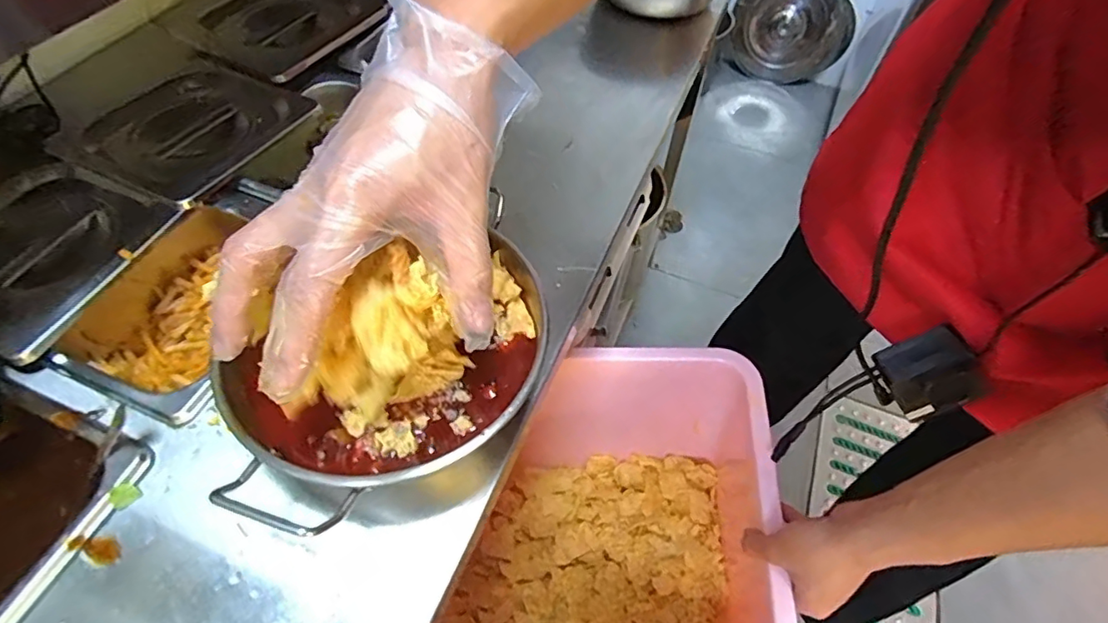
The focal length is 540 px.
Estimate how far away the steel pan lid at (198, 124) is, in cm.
48.9
